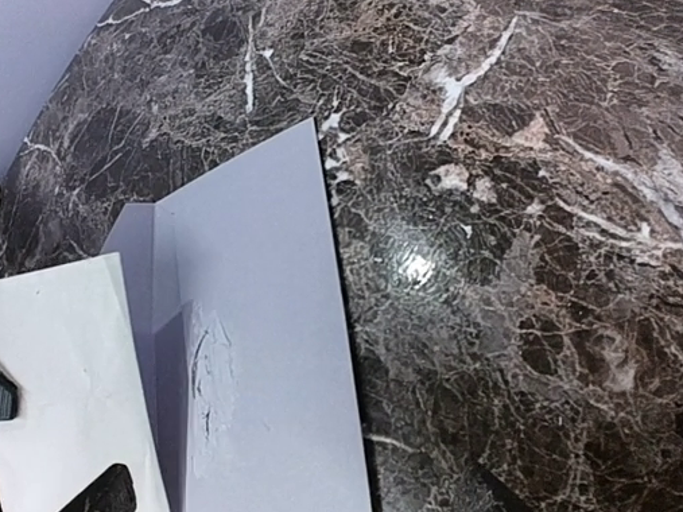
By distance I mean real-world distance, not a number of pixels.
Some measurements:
the point at (x=539, y=313) to the point at (x=540, y=107) dist ... 7.7 centimeters.
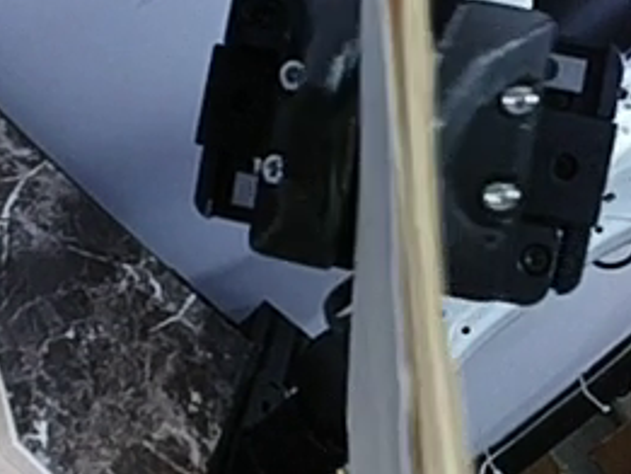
the point at (x=102, y=110) to the point at (x=581, y=366) dist ... 51.4 centimeters.
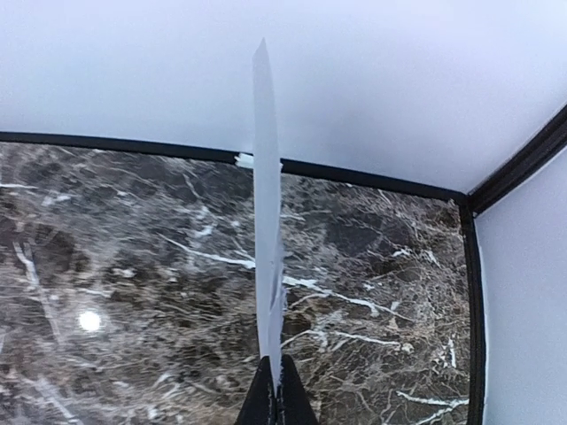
the point at (x=98, y=127) to the point at (x=419, y=338) dist ... 54.3 centimeters.
